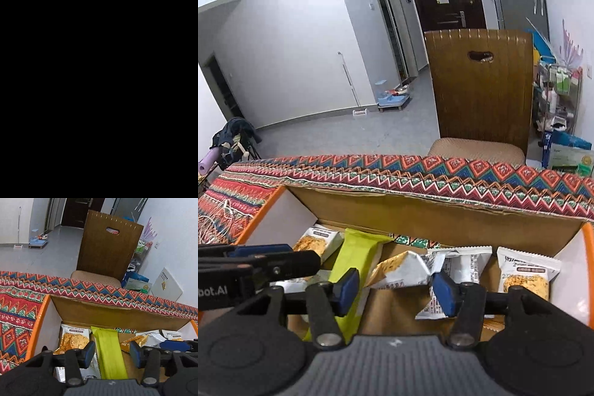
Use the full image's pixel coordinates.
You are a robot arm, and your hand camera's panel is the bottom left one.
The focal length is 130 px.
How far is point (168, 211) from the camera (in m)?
1.159
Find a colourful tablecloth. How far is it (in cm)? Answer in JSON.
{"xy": [6, 321], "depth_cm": 19.5}
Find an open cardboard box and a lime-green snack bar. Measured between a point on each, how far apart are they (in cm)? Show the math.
Open cardboard box: pixel (119, 316), depth ≈ 24.5 cm
Lime-green snack bar: pixel (110, 352), depth ≈ 20.9 cm
Offset in the image plane ≈ 6.2 cm
Depth offset = 24.5 - 20.9 = 3.6 cm
Straight-line distance = sqrt(offset in the image plane^2 + depth offset^2) = sqrt(6.2^2 + 3.6^2) = 7.2 cm
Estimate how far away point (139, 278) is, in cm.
151.4
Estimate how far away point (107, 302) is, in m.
0.329
